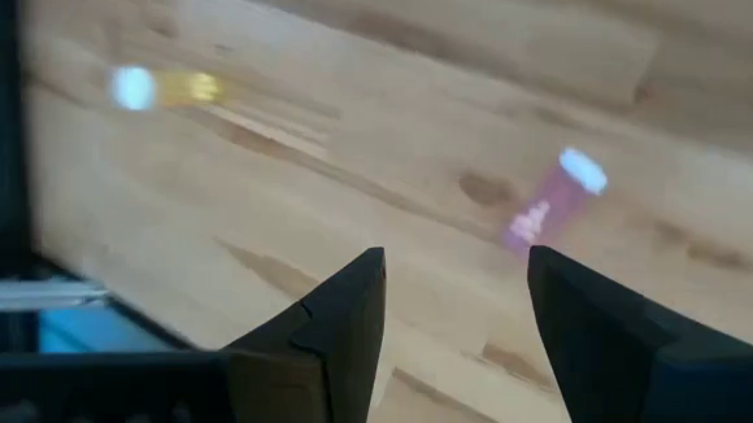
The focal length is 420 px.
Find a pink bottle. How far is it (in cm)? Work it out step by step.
Location: (575, 182)
Endpoints: (521, 255), (591, 159)
Span in pixels = sqrt((591 - 521)^2 + (255 - 159)^2) = 119 px
Physical span: about 7.0 cm
Depth = focal length * physical span / span in pixels = 420 * 7.0 / 119 = 24.7 cm
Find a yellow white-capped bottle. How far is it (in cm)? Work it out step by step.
Location: (148, 88)
Endpoints: (166, 70), (166, 107)
Span in pixels = 107 - 70 = 37 px
Physical span: about 2.4 cm
Depth = focal length * physical span / span in pixels = 420 * 2.4 / 37 = 27.2 cm
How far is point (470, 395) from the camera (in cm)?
29.5
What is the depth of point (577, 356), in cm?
8.0
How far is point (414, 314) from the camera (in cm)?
29.6
